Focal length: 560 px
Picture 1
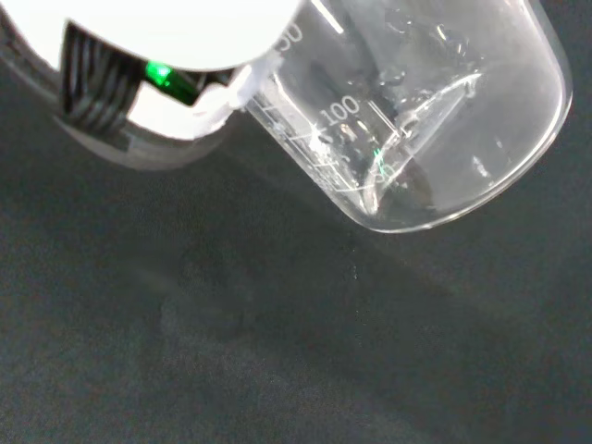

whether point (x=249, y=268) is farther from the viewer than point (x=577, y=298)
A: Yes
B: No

B

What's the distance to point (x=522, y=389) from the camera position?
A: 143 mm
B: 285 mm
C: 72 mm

B

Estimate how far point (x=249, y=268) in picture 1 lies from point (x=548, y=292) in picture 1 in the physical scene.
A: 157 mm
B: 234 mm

A

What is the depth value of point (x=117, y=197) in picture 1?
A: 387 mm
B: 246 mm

B

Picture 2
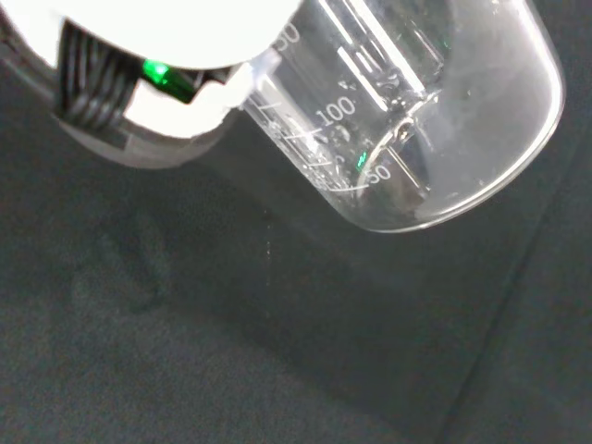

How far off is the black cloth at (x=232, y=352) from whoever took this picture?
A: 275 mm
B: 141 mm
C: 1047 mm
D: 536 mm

A

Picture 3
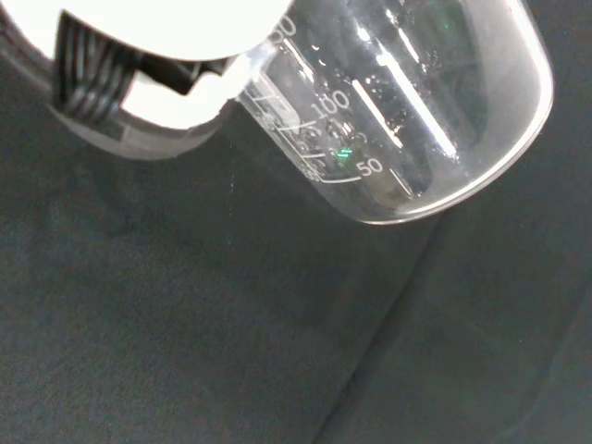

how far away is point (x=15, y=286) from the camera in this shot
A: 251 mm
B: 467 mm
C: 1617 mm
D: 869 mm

A

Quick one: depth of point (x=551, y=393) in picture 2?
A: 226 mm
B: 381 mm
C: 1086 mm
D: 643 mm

B

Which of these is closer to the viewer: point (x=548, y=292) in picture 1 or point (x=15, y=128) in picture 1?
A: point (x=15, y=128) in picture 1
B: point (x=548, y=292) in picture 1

A

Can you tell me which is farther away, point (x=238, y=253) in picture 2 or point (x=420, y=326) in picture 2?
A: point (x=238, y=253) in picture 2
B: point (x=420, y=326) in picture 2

B

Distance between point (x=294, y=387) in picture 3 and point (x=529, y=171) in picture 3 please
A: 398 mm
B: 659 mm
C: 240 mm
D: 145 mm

C

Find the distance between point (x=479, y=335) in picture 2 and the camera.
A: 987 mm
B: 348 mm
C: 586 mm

B

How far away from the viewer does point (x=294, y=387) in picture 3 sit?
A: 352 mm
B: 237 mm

A

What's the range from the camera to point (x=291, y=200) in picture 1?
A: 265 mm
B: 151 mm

A

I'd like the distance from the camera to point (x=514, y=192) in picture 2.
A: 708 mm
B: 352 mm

B

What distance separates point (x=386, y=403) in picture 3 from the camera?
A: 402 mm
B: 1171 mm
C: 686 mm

A

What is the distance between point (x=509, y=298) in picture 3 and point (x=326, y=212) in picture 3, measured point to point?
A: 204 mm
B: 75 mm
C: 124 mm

A

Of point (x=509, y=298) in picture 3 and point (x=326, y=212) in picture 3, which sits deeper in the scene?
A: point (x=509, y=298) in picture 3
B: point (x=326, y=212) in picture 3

A

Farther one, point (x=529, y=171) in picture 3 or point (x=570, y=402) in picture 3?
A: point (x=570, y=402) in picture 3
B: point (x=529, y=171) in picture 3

A

